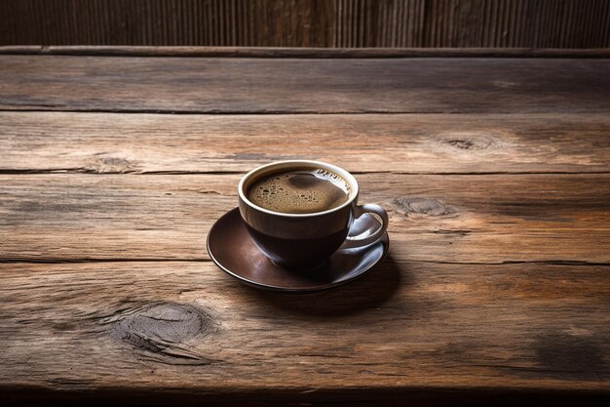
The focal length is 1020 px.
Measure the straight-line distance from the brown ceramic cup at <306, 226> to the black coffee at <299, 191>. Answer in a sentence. I'd say 58 millimetres.
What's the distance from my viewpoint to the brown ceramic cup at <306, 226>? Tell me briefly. Around 768 millimetres.
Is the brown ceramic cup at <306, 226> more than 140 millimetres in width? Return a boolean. false
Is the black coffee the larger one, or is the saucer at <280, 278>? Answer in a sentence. The saucer is bigger.
